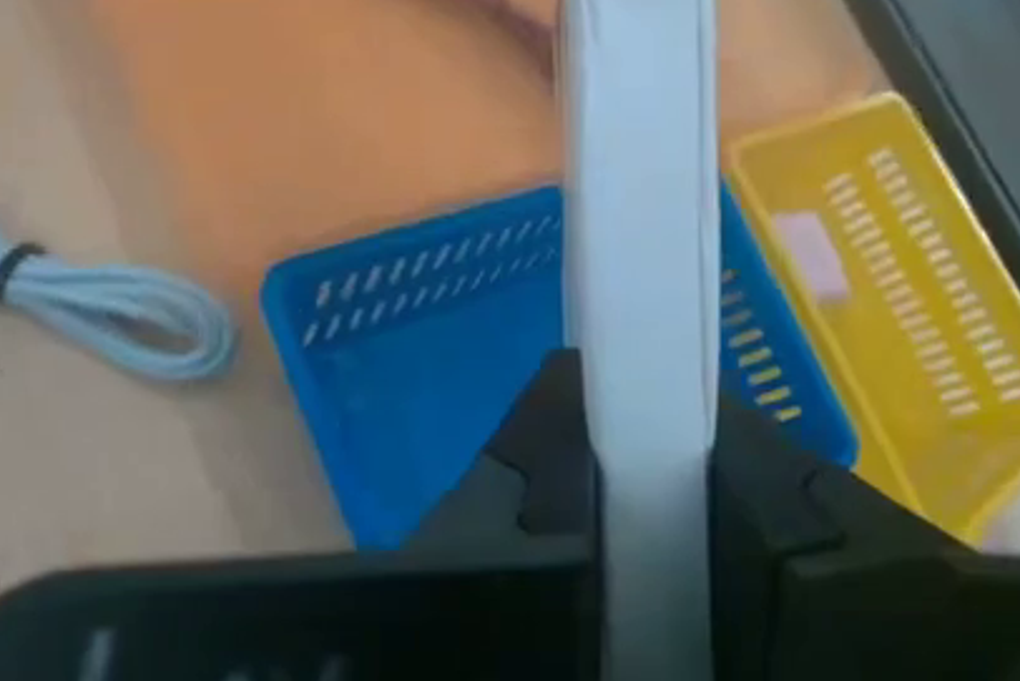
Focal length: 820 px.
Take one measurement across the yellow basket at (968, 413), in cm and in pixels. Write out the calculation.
True size ~ 15.1 cm
Edge pixels: (792, 126), (1006, 501)
Apparent size = sqrt((1006 - 792)**2 + (501 - 126)**2) = 432 px
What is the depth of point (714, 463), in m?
0.075
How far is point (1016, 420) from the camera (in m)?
0.325
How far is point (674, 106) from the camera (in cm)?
7.7
